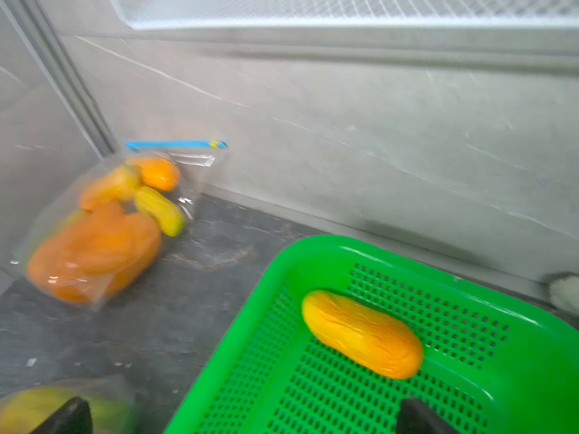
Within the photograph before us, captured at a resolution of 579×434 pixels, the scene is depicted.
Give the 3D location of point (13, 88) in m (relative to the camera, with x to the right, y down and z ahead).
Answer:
(-0.439, -0.191, 0.454)

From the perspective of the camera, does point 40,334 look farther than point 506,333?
Yes

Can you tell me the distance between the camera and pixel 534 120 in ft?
0.918

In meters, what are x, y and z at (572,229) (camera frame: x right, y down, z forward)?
(0.256, 0.012, 0.325)

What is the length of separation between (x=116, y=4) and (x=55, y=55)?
0.373 metres

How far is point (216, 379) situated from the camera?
0.830ft

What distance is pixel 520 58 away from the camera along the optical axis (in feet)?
0.842

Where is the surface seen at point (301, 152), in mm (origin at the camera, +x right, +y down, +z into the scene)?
(11, -77, 415)

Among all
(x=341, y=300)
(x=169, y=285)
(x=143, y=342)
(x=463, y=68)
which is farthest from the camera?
(x=169, y=285)

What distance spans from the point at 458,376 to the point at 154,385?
323 millimetres

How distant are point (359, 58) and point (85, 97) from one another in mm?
500

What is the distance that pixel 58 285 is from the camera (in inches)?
13.62

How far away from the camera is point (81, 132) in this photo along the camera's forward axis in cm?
56.7

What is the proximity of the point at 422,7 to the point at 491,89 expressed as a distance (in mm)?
125

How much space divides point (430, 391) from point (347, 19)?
311 mm

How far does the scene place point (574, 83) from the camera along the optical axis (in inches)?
9.98

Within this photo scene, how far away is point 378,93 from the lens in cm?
32.0

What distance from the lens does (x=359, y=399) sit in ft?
1.023

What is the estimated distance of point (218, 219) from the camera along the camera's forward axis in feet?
1.624

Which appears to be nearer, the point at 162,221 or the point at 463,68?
the point at 463,68

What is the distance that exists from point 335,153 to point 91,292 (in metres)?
0.332

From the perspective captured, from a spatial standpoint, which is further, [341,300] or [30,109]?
[30,109]

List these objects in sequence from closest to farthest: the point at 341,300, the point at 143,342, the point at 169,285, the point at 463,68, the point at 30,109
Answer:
the point at 463,68 → the point at 341,300 → the point at 143,342 → the point at 169,285 → the point at 30,109
